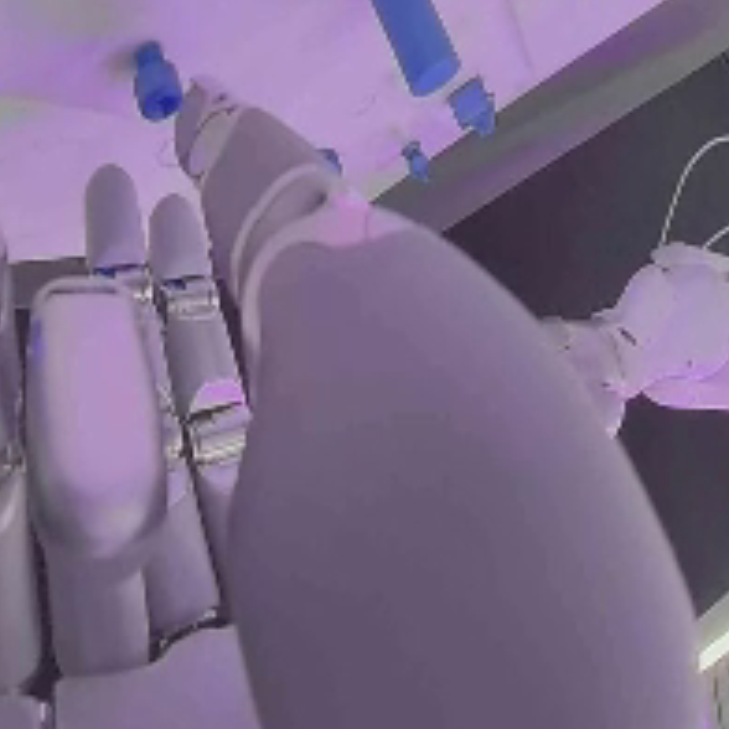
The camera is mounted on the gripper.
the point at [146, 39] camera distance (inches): 5.3
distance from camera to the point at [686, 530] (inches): 38.3
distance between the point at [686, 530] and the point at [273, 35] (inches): 46.0
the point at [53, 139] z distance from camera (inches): 5.9
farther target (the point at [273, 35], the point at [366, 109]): point at [366, 109]
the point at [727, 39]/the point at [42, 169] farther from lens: point at [727, 39]
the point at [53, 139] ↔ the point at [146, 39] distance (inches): 1.9
